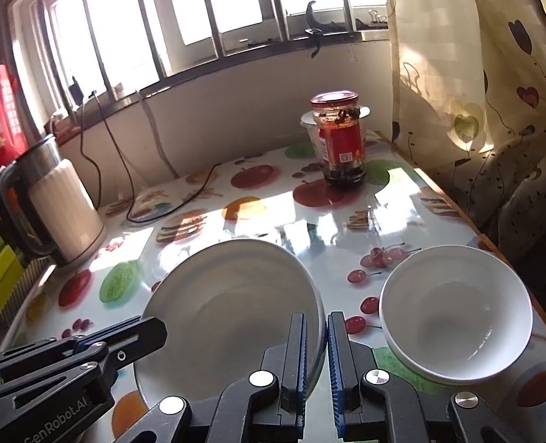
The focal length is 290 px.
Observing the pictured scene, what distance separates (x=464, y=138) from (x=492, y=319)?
0.36m

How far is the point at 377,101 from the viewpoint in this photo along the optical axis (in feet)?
1.88

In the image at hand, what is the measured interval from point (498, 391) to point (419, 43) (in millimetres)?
521

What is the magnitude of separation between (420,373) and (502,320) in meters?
0.08

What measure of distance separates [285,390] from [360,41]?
643 mm

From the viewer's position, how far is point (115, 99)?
1.875 feet

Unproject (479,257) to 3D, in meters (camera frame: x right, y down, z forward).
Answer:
(0.155, 0.025, 0.176)

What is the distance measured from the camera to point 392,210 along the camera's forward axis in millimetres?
341

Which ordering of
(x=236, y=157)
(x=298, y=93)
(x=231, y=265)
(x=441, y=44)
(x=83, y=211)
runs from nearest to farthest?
(x=231, y=265) → (x=441, y=44) → (x=83, y=211) → (x=298, y=93) → (x=236, y=157)

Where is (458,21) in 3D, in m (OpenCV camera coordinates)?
(0.271, -0.326, 0.300)

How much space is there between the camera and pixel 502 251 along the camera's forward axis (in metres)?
0.40

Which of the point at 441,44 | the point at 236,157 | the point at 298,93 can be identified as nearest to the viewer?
the point at 441,44

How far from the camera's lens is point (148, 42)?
0.51 metres

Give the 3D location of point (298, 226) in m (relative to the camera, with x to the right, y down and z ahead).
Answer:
(0.033, 0.007, 0.365)

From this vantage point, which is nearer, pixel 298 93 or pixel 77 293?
pixel 77 293

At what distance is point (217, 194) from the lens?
19.88 inches

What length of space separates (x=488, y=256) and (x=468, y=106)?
0.33m

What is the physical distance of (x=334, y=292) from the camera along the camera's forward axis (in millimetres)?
266

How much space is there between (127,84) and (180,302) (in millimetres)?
628

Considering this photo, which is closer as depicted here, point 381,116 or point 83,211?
point 83,211

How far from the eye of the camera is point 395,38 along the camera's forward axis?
422 mm

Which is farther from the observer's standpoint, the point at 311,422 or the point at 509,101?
the point at 509,101

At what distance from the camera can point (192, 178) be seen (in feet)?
1.97
